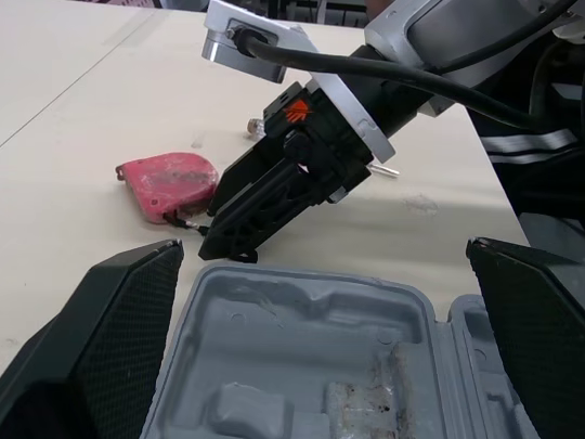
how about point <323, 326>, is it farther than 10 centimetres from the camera Yes.
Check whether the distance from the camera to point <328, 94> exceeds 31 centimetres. No.
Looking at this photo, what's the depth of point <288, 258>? 26.7 centimetres.
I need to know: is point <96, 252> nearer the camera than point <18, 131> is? Yes.
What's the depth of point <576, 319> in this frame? 6.5 centimetres.
